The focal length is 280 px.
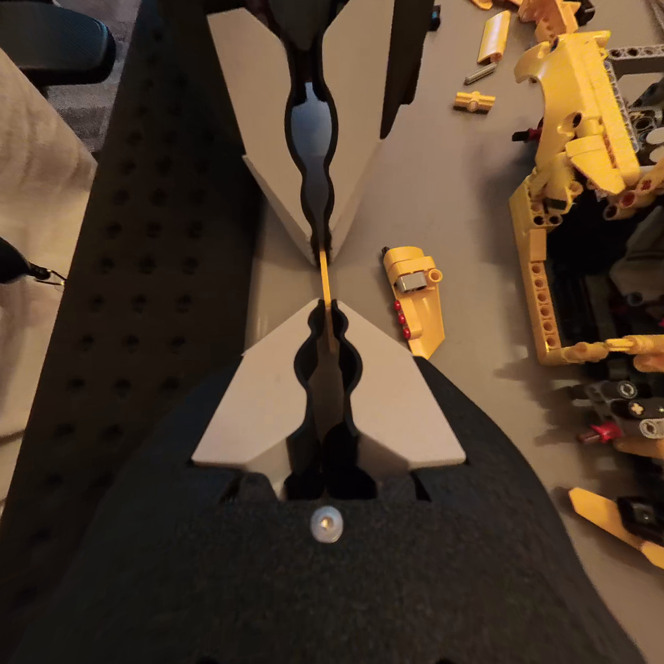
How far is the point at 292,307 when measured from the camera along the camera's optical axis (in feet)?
0.529

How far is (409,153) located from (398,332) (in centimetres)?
12.1

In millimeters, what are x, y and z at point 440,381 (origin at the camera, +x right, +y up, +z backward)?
(33, -15, -85)

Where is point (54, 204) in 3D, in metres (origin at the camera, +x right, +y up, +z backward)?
(-0.191, 0.088, -0.192)

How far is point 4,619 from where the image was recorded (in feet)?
0.369

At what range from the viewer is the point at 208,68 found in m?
0.102

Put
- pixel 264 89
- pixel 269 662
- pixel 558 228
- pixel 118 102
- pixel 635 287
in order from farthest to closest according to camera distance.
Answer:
pixel 118 102
pixel 558 228
pixel 635 287
pixel 264 89
pixel 269 662

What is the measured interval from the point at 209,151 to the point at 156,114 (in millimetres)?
47

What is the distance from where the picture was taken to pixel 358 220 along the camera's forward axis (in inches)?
6.81

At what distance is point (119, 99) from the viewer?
179 millimetres

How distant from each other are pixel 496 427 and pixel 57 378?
0.188 m

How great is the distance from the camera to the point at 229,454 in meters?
0.065

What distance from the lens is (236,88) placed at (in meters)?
0.106

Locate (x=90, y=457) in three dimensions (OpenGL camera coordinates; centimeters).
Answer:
(-11.0, -5.7, -12.6)

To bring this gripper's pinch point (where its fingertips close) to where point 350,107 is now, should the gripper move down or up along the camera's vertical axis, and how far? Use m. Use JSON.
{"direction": "up", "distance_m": 0.075}

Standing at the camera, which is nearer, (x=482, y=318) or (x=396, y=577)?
(x=396, y=577)

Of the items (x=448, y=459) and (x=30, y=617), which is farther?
(x=30, y=617)

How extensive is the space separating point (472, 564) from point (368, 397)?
41 millimetres

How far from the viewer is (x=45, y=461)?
127 mm

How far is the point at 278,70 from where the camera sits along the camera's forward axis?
10.3 cm

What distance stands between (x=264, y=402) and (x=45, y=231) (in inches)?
8.71

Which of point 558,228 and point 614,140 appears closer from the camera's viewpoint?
point 614,140

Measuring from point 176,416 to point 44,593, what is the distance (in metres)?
0.121

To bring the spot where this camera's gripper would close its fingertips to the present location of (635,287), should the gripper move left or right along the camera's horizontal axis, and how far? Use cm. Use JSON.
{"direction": "right", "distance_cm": 14.6}

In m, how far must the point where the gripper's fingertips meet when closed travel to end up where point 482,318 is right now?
0.085

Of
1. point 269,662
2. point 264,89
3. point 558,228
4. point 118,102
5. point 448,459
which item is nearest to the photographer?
point 269,662

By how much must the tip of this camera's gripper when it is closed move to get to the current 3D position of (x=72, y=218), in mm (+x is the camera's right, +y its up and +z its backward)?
(-184, 66, -46)
